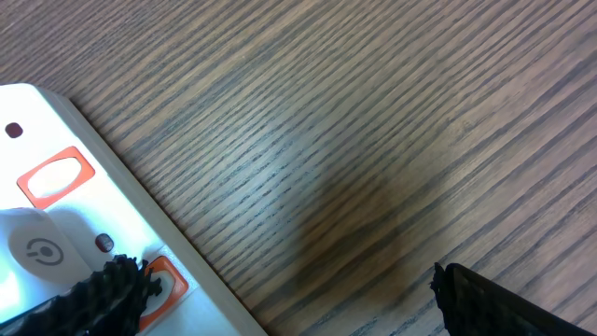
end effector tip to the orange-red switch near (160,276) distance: 0.049 m
